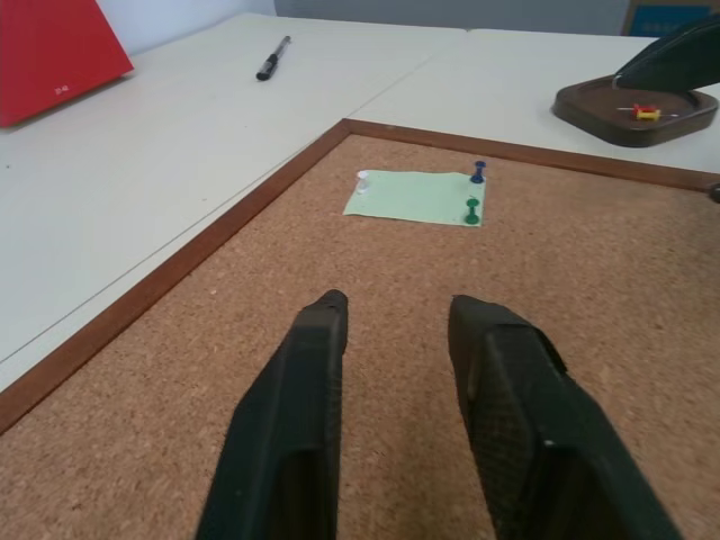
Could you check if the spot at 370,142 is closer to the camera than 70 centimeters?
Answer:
yep
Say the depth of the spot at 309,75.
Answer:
Roughly 47.7 centimeters.
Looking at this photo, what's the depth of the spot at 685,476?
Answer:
I'd say 13.6 centimeters.
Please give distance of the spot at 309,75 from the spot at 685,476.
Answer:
My estimate is 46.7 centimeters.
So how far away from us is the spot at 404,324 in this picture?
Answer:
19.1 centimeters.
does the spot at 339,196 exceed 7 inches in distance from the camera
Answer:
yep
